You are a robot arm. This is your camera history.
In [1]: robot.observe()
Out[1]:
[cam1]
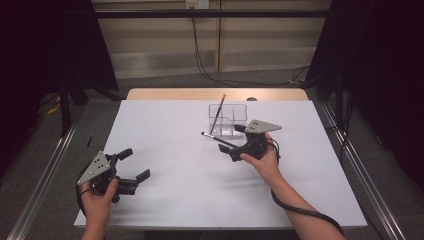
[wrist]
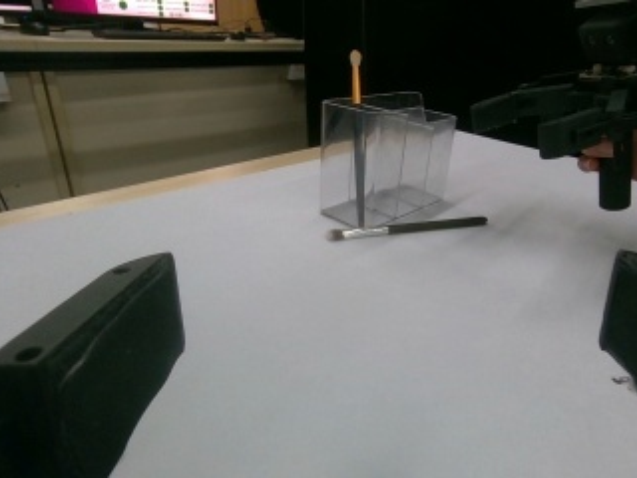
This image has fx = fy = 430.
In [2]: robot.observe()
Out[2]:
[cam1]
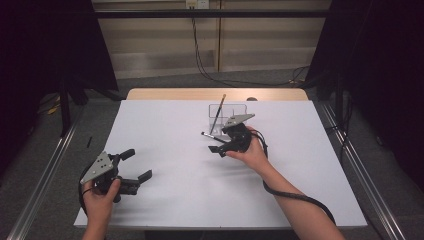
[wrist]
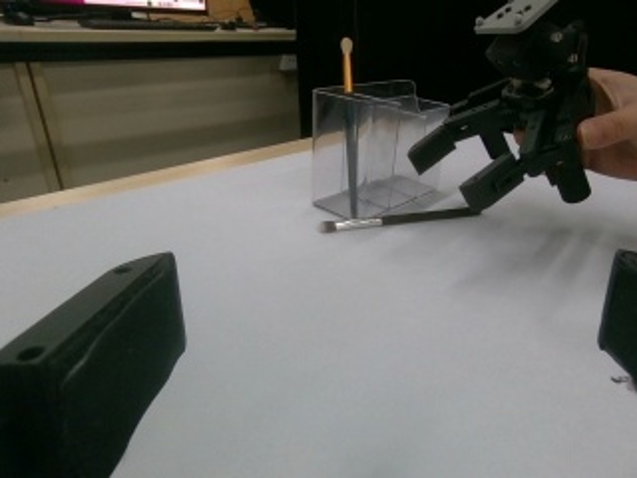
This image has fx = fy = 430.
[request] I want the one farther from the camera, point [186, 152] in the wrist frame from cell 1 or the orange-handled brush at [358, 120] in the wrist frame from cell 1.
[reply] Point [186, 152] in the wrist frame from cell 1, it's more distant.
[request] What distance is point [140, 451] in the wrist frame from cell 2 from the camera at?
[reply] 6.9in from the camera.
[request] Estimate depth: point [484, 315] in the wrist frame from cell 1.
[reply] Around 10.5in.
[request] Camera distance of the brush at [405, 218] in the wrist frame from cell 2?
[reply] The brush at [405, 218] in the wrist frame from cell 2 sits about 14.3in away.
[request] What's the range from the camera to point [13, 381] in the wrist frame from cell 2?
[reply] Approximately 2.2in.
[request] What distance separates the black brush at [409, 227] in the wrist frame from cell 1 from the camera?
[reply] Maybe 14.5in.
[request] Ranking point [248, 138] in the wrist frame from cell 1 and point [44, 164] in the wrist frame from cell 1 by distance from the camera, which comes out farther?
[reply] I'd go with point [248, 138] in the wrist frame from cell 1.
